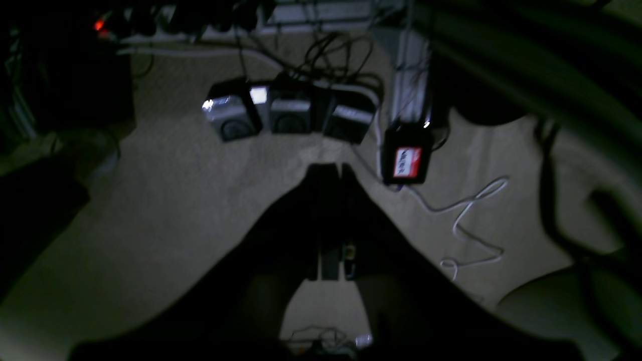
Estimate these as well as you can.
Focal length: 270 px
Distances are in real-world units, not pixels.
The point at 505,135 to the point at 378,100, how far?
Answer:
361mm
Tell me if the point at 278,181 is nearer to the camera than 400mm.
Answer:
No
What's farther from the viewpoint: the point at 378,100 or the point at 200,196?
Answer:
The point at 200,196
Find the distance between the point at 453,177 and the camera.
Answer:
771mm
Tell me whether the point at 505,135 is closer to the camera than the point at 65,327.
Answer:
Yes
